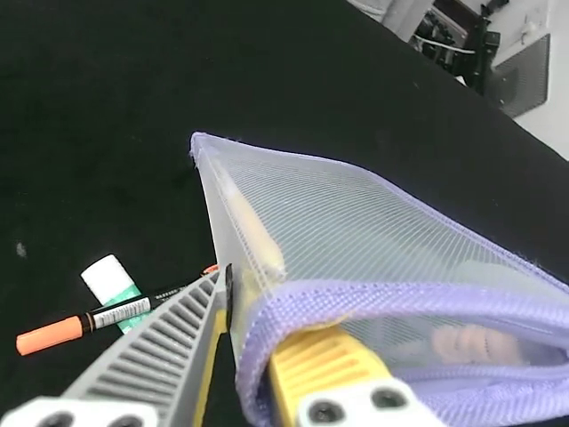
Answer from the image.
Distance (the surface at (145,399), the surface at (542,235)):
437 mm.
more distant of the surface at (145,399) / the surface at (494,145):
The surface at (494,145).
the surface at (273,101) distance to camera:
331 mm.
depth at the surface at (278,371):
90 mm.
the surface at (100,76) depth estimate:
283 mm.
the surface at (542,235) camera range:
404 mm.
the surface at (463,123) camera depth:
406 mm.
